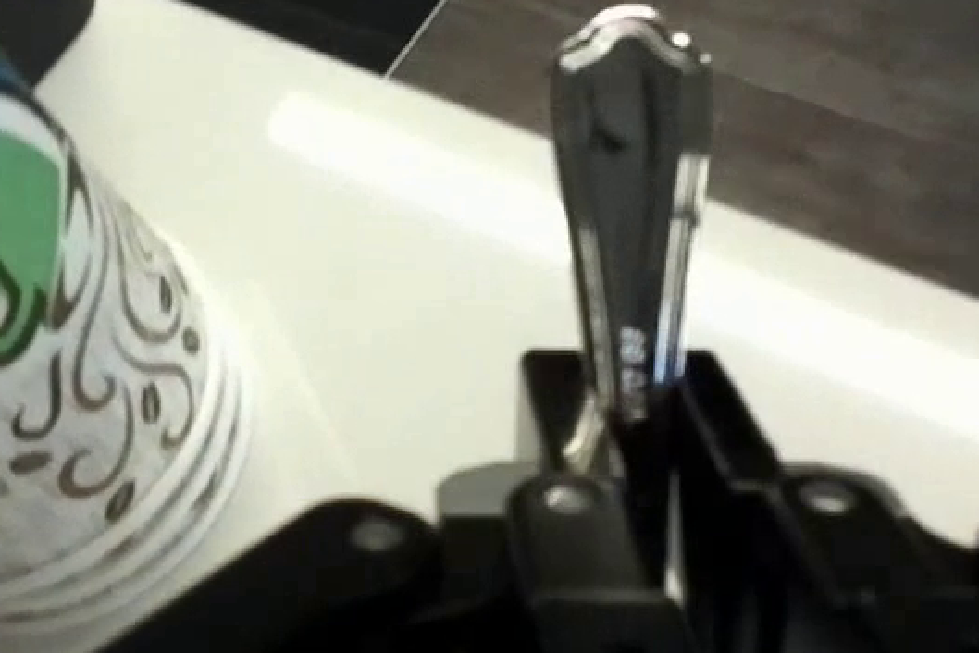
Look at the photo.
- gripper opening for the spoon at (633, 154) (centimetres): 1.6
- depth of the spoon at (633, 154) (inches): 6.4
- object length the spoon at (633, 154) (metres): 0.051
